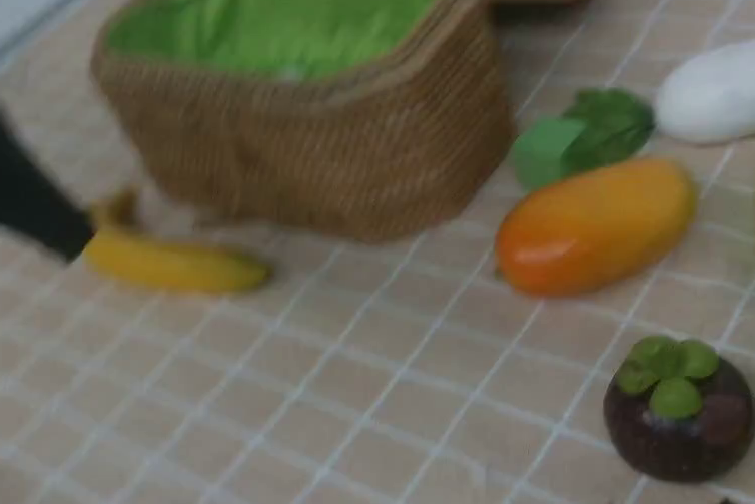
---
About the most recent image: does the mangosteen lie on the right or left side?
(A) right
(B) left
A

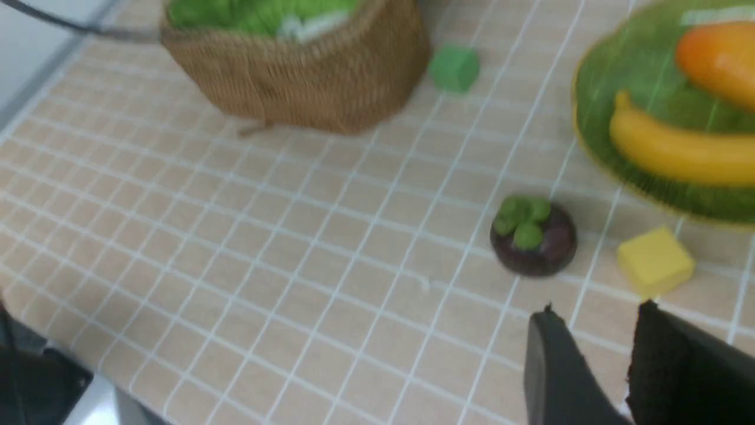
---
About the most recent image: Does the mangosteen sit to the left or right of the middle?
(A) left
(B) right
B

